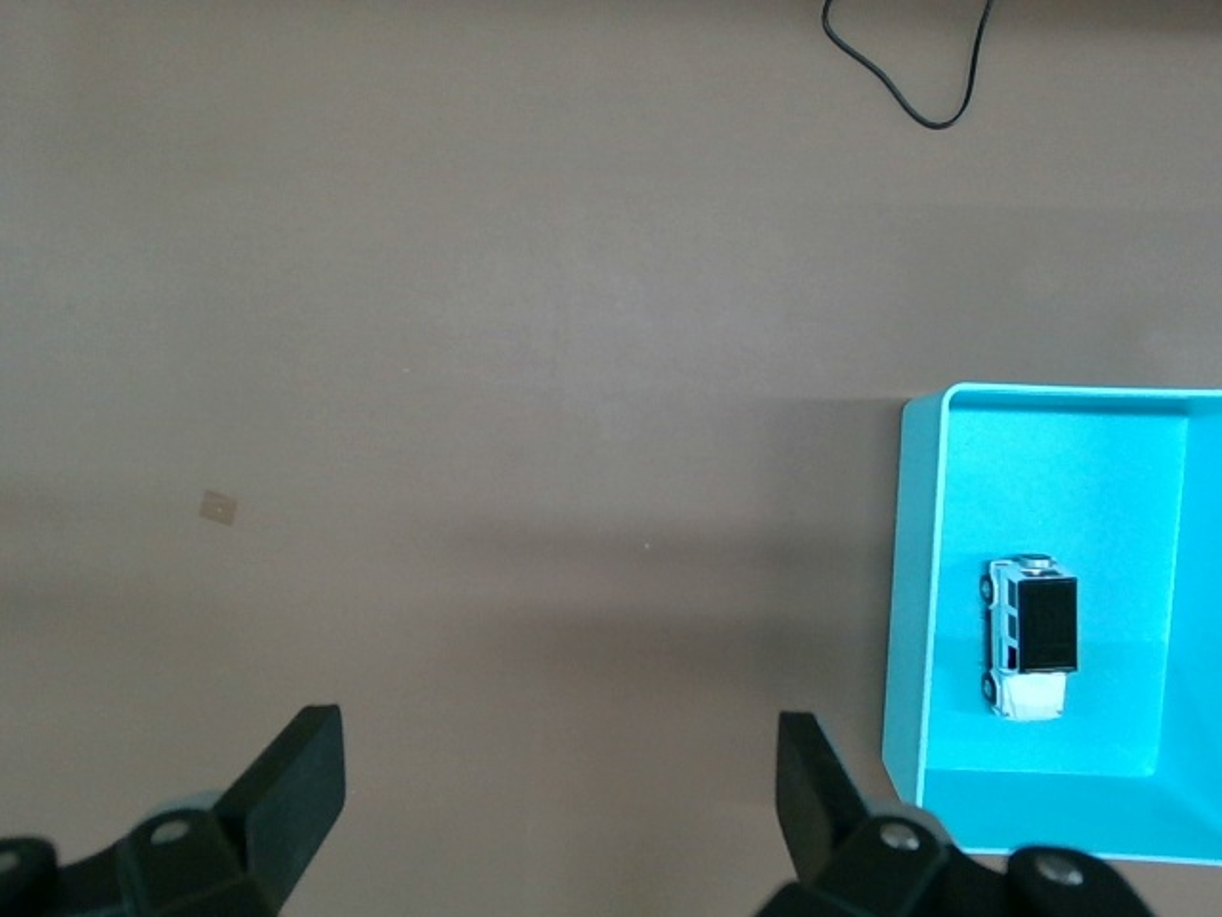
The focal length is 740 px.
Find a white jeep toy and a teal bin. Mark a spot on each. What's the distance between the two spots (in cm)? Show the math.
White jeep toy: pixel (1028, 593), depth ~ 53.1 cm
Teal bin: pixel (1100, 478), depth ~ 57.7 cm
Difference across the image ~ 11.7 cm
Depth difference = 57.7 - 53.1 = 4.6 cm
Distance = sqrt(difference across the image**2 + depth difference**2) = sqrt(11.7**2 + 4.6**2) = 12.6 cm
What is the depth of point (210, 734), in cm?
61.7
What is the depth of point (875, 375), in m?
0.578
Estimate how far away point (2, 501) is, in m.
0.608
